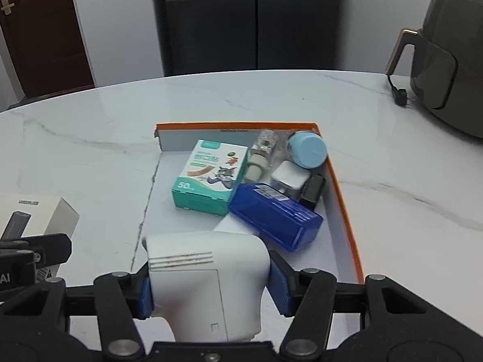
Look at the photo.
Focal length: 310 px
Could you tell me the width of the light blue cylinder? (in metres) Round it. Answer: Approx. 0.05 metres.
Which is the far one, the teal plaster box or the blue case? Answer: The teal plaster box.
